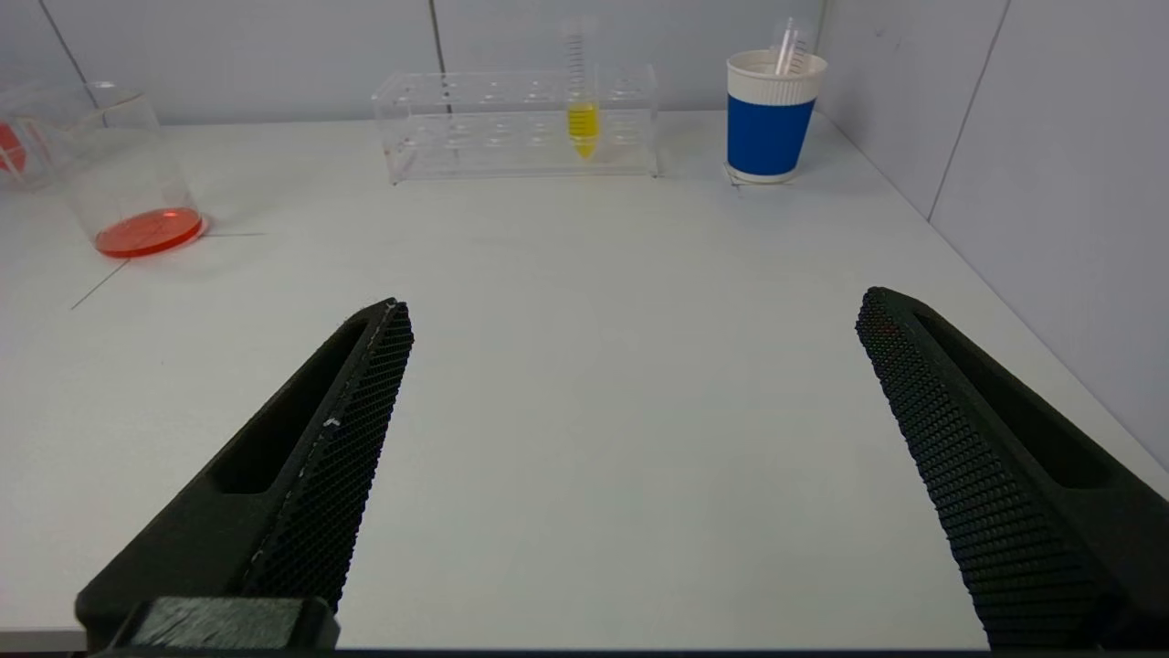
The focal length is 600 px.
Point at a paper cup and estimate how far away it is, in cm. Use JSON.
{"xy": [769, 99], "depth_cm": 45.2}
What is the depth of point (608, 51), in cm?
63.8
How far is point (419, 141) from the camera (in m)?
0.584
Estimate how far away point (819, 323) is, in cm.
34.6
